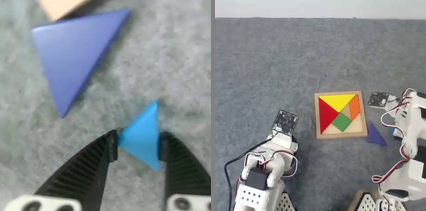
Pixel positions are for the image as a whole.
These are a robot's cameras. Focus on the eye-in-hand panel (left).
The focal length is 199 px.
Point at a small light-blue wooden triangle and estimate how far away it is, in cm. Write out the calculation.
Location: (144, 131)
Edge pixels: (118, 136), (158, 135)
Apparent size = sqrt((158 - 118)^2 + (136 - 135)^2) = 40 px
True size: about 2.3 cm
Depth = focal length * true size / apparent size = 199 * 2.3 / 40 = 11.4 cm
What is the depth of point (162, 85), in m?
0.108
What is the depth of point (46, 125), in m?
0.124
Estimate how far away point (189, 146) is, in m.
0.124
